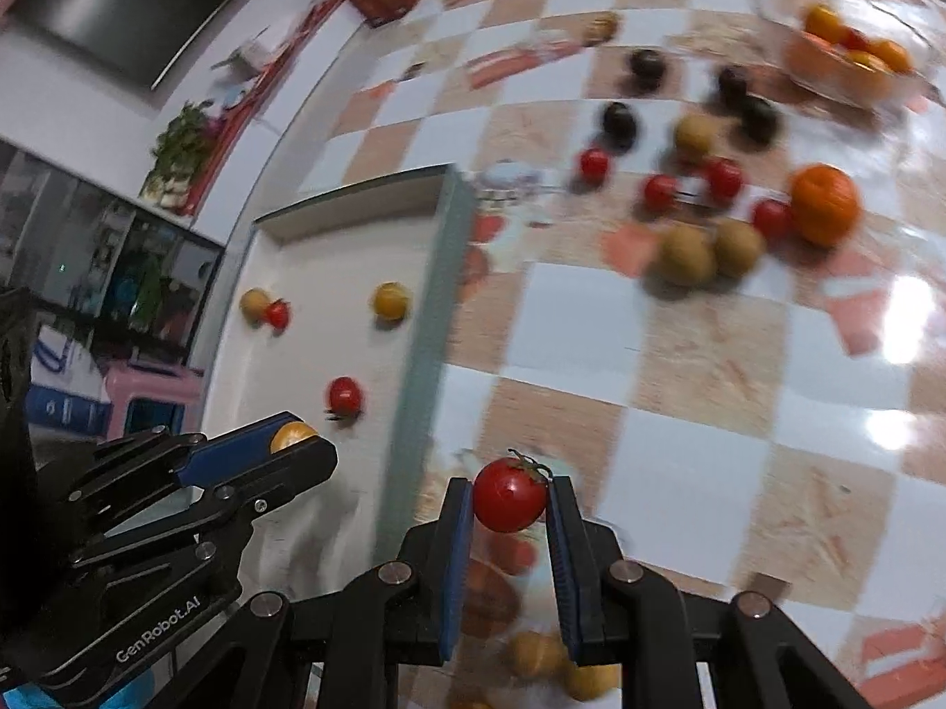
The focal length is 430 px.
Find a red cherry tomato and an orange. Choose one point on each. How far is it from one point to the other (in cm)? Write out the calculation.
Red cherry tomato: at (511, 488), depth: about 11.3 cm
Orange: at (823, 194), depth: about 13.1 cm
Gap across the image: about 17.2 cm
Depth gap = 13.1 - 11.3 = 1.8 cm
Straight-line distance = sqrt(gap across the image^2 + depth gap^2) = sqrt(17.2^2 + 1.8^2) = 17.3 cm
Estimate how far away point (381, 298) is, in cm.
22.9
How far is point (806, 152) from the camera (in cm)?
16.4
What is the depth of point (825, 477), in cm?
13.8
